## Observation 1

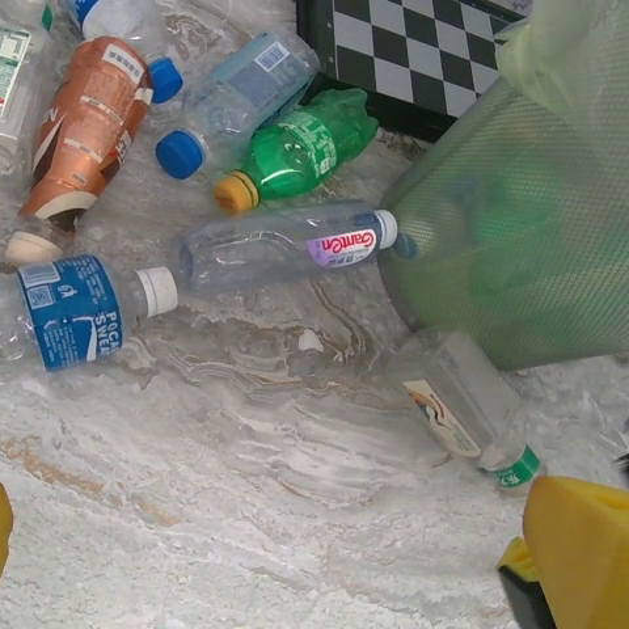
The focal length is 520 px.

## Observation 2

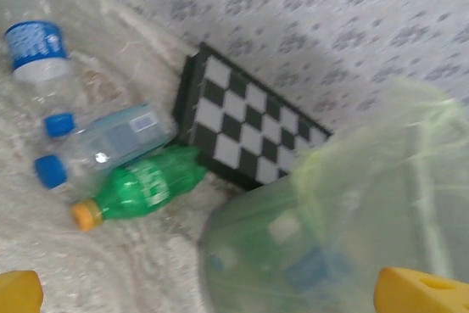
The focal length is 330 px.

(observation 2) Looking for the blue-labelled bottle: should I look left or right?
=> left
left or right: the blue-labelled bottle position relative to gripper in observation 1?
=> left
